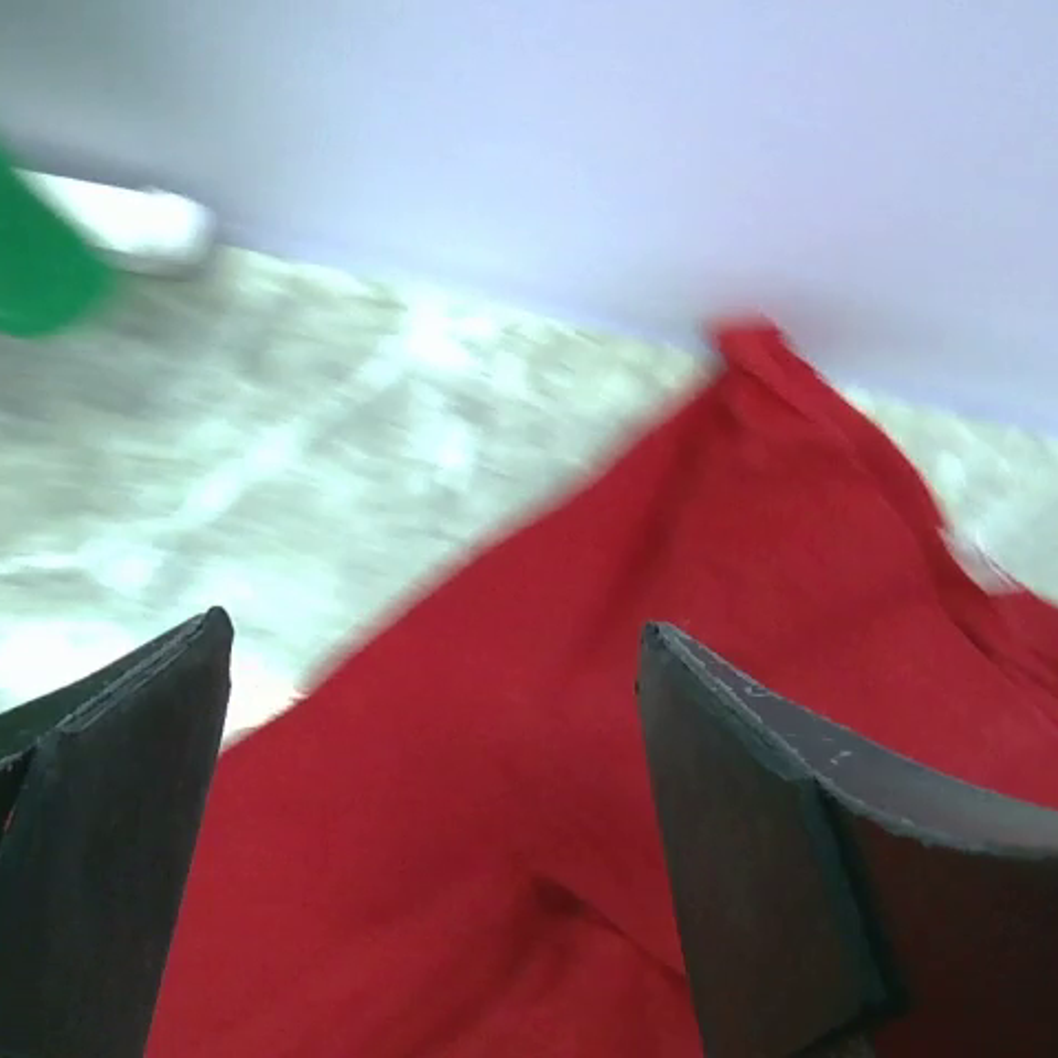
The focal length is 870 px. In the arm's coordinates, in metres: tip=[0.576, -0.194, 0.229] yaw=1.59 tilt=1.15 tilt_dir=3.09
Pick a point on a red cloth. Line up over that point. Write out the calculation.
Red cloth: pixel (428, 876)
Going straight down, the gripper lands at: (378, 709)
Error right in the image ≈ 0.022 m
Error up in the image ≈ -0.062 m
Image right, in the arm's axes = (cos(yaw), sin(yaw)) = (cos(1.59), sin(1.59)) = (-0.019, 1.000)
Image up, in the arm's axes = (-sin(yaw), cos(yaw)) = (-1.000, -0.019)
Move = error right × image right + error up × image up = 0.022 × (-0.019, 1.000) + (-0.062) × (-1.000, -0.019) = (0.062, 0.023) m
Target = tip + move = (0.576, -0.194) + (0.062, 0.023) = (0.638, -0.171) m
Distance to move = √(0.062² + 0.023²) = 0.066 m
Already lined up (within 0.02 m)? 0.066 ≥ 0.02, so no
